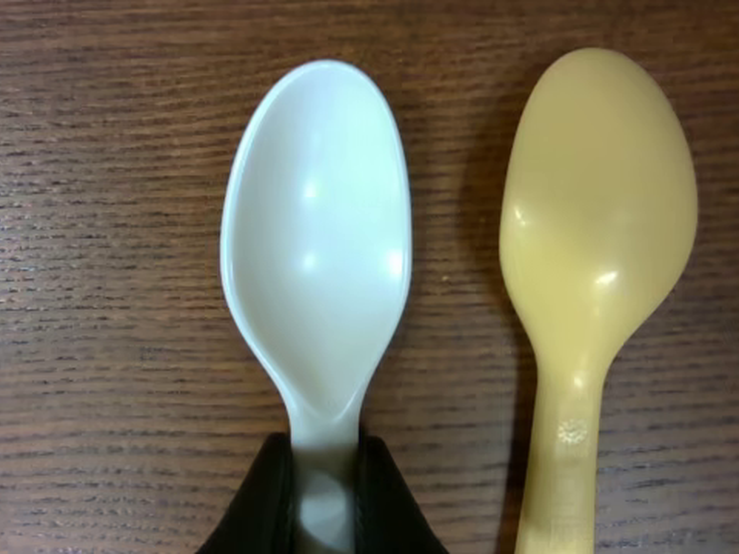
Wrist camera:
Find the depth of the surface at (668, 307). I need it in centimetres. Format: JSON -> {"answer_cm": 10.2}
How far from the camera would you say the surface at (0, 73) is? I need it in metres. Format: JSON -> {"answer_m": 0.084}
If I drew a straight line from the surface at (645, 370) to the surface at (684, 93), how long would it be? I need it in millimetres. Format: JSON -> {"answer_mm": 53}
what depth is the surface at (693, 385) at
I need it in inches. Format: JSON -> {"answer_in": 4.1}
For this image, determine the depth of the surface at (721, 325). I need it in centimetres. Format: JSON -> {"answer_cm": 10.3}
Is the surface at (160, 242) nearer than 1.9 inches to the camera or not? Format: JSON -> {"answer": false}
